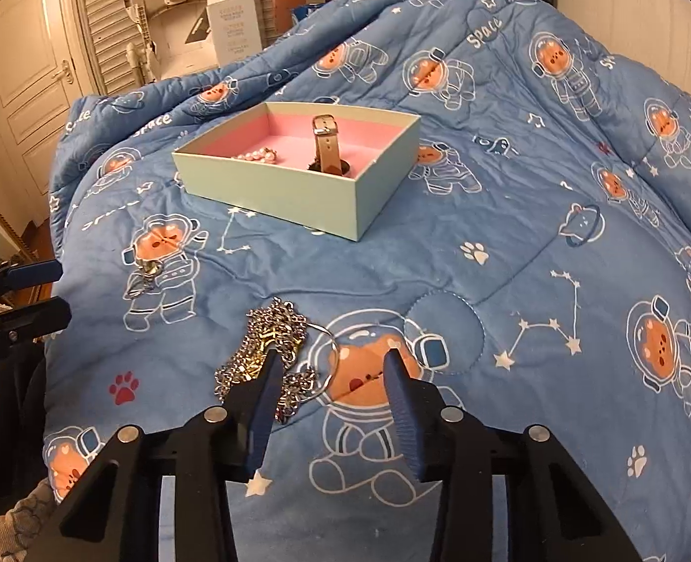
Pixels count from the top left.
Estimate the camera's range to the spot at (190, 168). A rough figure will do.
approximately 25 cm

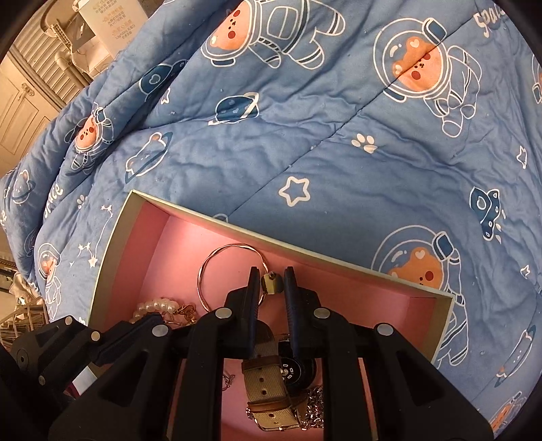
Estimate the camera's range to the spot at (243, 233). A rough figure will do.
approximately 10 cm

